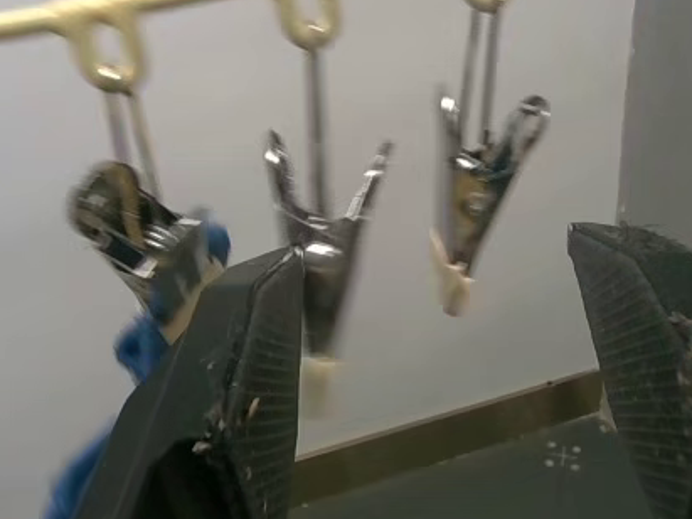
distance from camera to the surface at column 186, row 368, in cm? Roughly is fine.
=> That's 7 centimetres.
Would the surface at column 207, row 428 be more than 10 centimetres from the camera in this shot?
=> No.
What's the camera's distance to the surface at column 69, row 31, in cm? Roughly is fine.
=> About 15 centimetres.
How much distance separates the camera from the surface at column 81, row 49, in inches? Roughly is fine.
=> It's roughly 6 inches from the lens.
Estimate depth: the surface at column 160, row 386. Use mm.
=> About 71 millimetres from the camera.
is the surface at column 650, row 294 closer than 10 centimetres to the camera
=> Yes.
